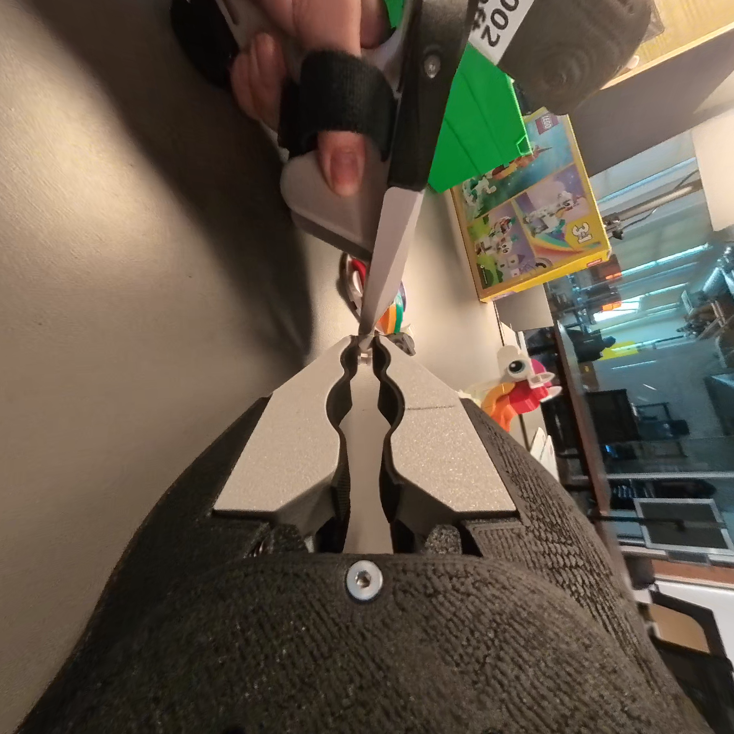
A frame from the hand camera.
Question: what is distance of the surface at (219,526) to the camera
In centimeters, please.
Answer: 6.2

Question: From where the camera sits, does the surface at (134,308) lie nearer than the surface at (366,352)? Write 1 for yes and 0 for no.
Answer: 1

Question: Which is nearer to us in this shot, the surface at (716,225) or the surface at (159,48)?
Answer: surface at (159,48)

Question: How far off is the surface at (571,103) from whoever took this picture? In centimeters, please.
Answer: 15.7

